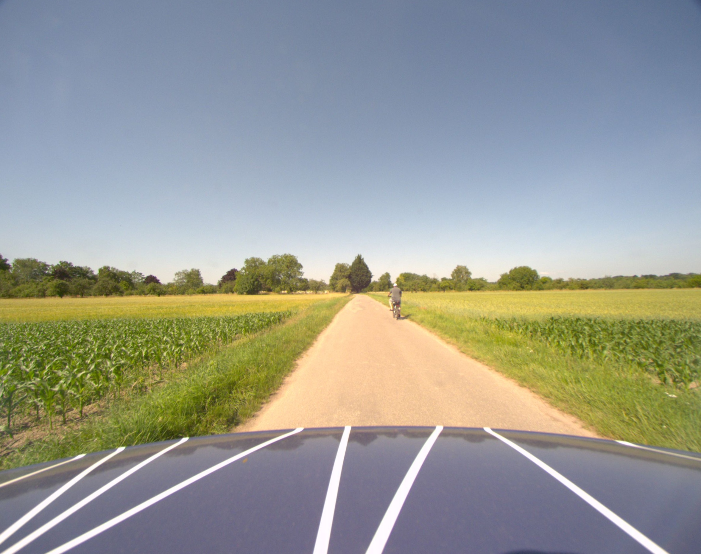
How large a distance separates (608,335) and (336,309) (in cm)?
1365

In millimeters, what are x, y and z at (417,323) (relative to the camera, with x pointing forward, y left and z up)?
(11765, -2935, -2041)

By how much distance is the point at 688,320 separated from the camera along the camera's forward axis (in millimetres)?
13059

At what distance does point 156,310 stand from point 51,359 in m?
19.5

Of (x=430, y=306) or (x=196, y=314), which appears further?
(x=196, y=314)

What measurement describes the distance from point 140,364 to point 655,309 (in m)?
27.8

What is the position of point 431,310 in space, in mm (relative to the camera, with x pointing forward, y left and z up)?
(15730, -4728, -1941)

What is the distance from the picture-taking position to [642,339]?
9044 mm

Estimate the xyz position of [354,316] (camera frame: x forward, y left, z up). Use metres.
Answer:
(16.02, -0.27, -2.33)

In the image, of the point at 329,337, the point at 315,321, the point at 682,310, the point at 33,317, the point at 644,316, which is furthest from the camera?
the point at 33,317

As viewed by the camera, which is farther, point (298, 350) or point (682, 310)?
point (682, 310)

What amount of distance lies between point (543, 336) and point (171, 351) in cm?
1186

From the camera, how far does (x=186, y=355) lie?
6.33m

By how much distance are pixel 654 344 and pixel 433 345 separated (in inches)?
241

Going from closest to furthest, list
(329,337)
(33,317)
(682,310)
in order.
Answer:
1. (329,337)
2. (682,310)
3. (33,317)

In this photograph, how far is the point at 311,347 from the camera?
763 cm

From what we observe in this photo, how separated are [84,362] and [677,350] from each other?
15403 millimetres

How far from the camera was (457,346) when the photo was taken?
720 cm

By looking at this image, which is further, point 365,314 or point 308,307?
point 308,307

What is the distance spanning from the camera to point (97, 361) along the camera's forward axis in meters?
5.40

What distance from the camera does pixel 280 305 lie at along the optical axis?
26236mm

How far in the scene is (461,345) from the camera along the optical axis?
7.22 m

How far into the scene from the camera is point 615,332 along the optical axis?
35.0ft
